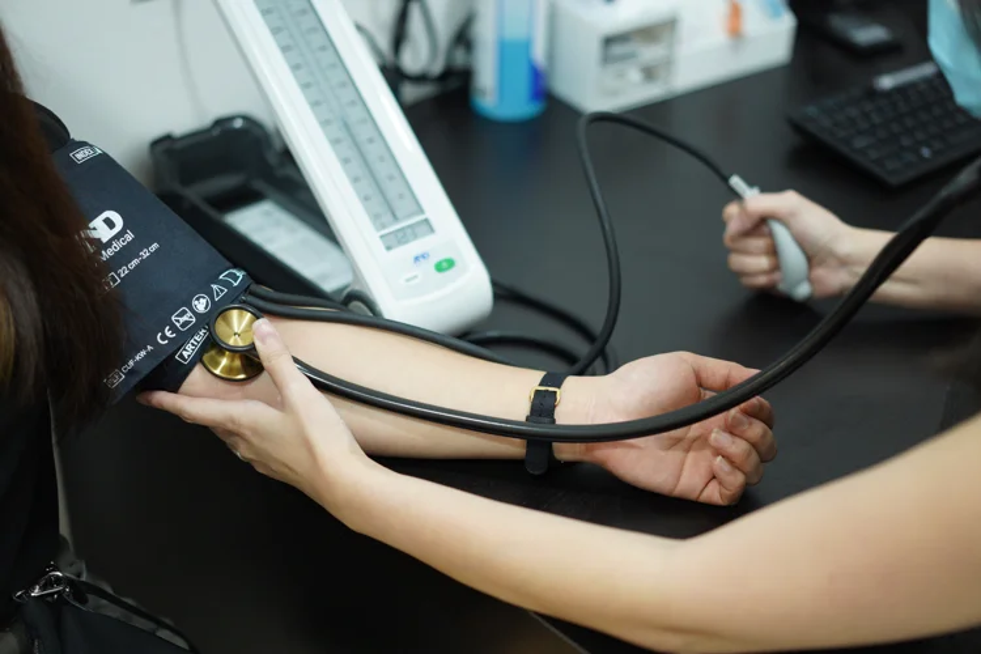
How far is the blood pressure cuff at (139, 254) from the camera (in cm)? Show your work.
Edge pixels: (94, 146), (154, 388)
True size ≈ 18.4 cm
Size in pixels = √((154 − 94)² + (388 − 146)²) = 249 px
Focal length ≈ 1010 px
Distance from the camera = focal length × true size ÷ size in pixels = 1010 × 18.4 ÷ 249 = 74.6 cm
